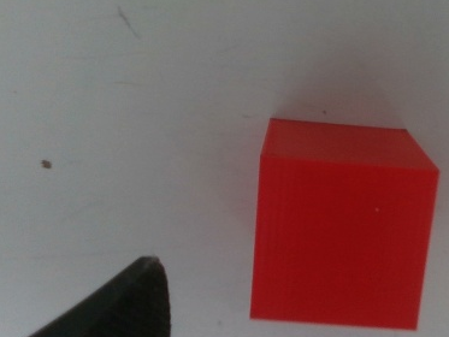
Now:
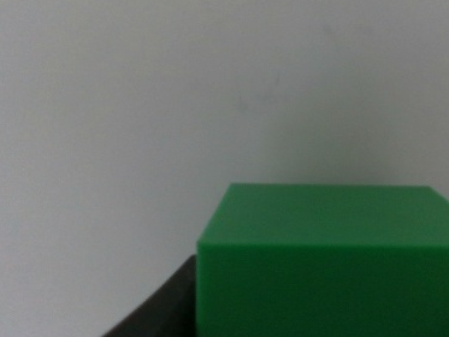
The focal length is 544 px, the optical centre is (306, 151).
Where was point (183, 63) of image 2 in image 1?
out of view
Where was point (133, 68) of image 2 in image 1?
out of view
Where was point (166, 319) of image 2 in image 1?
on the gripper
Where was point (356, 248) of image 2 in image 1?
moved
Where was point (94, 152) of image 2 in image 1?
out of view
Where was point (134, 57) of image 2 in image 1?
out of view
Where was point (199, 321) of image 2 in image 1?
on the gripper
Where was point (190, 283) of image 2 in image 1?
on the gripper
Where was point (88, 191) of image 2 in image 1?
out of view
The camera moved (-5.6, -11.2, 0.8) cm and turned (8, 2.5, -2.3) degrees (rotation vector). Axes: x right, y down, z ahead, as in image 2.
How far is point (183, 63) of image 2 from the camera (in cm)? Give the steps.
Same point in image 1: out of view, so can't triangulate
Estimated depth ≈ 16.3 cm
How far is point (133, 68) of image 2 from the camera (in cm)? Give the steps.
Same point in image 1: out of view, so can't triangulate
Estimated depth ≈ 16.3 cm
